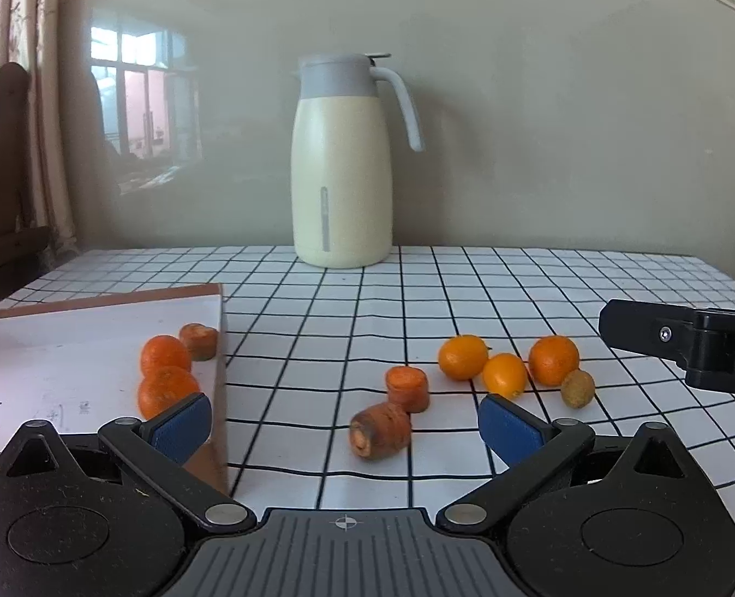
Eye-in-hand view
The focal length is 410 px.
Quick one: depth of the point at (x=28, y=222), in cm?
About 57.1 cm
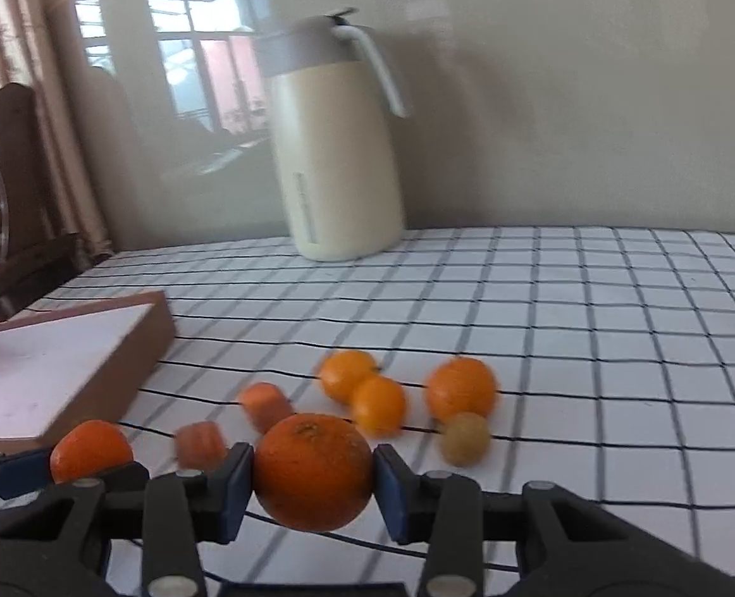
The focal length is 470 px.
Quick one: depth of the point at (x=574, y=338), in cm?
About 30.7 cm
